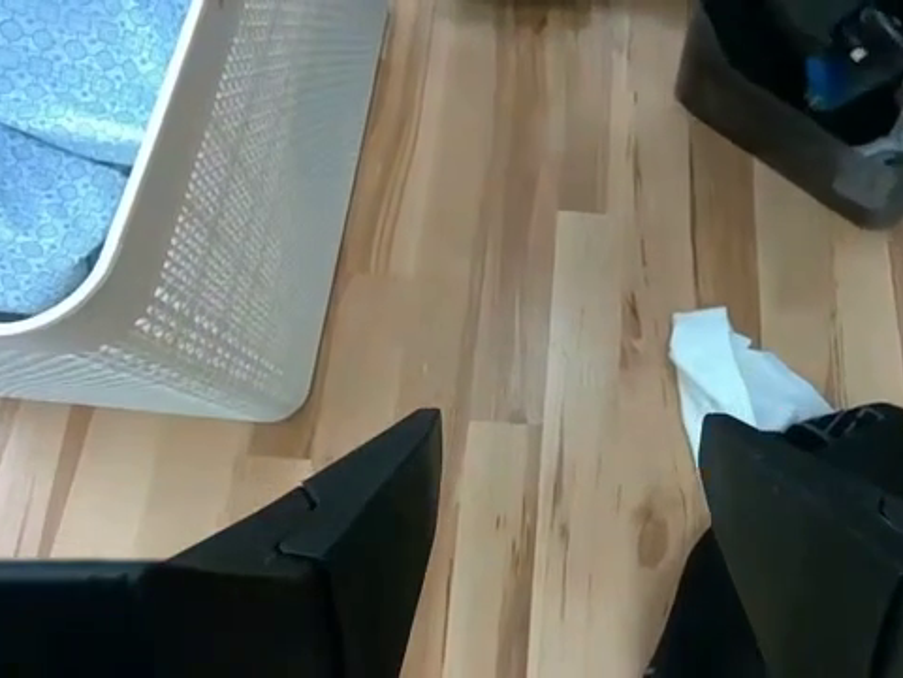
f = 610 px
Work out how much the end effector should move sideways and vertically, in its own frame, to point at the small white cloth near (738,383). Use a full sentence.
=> The alignment correction needed for the small white cloth near (738,383) in gripper coordinates is 11.3 cm right and 8.3 cm down.
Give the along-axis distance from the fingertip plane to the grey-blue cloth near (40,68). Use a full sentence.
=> The grey-blue cloth near (40,68) lies ahead of the gripper tips, along the gripper axis, by 17.3 cm.
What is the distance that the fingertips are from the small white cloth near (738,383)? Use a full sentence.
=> The small white cloth near (738,383) is located 26.2 cm from the end effector's fingertips.
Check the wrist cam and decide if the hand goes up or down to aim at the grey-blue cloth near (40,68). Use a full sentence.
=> To point right at the grey-blue cloth near (40,68), the image-frame shift for the gripper is up.
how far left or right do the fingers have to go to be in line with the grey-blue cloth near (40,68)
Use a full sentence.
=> The left-right offset of the grey-blue cloth near (40,68) with respect to the end effector is 20.7 cm left.
